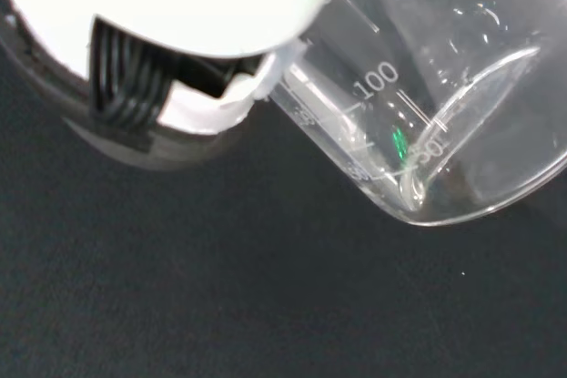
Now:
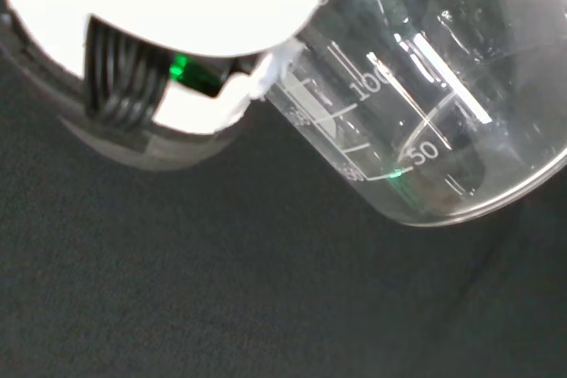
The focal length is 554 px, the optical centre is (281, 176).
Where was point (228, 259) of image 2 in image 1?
[275, 368]
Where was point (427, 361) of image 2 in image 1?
out of view
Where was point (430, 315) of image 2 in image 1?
out of view
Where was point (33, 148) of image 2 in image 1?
[76, 232]
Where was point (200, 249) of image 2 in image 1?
[243, 354]
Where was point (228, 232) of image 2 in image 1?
[276, 336]
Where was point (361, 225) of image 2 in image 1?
[435, 337]
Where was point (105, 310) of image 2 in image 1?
out of view
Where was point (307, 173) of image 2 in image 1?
[366, 270]
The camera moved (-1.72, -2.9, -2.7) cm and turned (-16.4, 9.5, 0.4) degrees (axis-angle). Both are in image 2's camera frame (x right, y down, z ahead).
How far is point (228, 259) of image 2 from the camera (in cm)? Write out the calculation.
In image 1: (275, 368)
Lens distortion: small
Corrected for the turn = (275, 368) rotated by (16.4, -9.5, -0.4) degrees = (185, 204)
Parallax in y = 204 - 259 = -55 px
Pixels from centre = 204 - 176 = 28 px
Depth = (focal length * move down - pixels from centre * move ahead) / parallax = (554 * (-2.9) - 28 * (-2.7)) / (-55) = (-1606.6 - (-75.6)) / (-55) = -1531 / (-55) = 27.8 cm
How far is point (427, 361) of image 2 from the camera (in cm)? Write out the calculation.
In image 1: out of view, so can't triangulate
Estimated depth ≈ 32.2 cm
